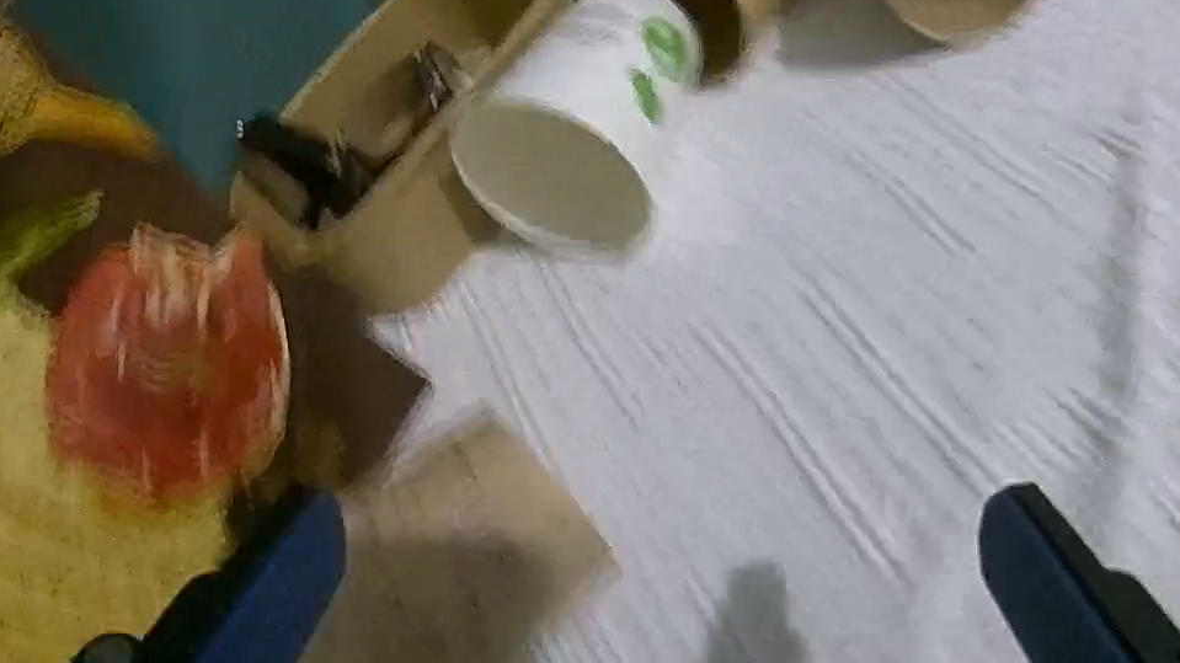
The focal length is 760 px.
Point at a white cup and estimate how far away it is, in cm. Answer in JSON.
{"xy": [569, 146], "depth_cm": 23.5}
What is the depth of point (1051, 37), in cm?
24.1
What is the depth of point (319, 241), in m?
0.260
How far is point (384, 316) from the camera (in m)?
0.295
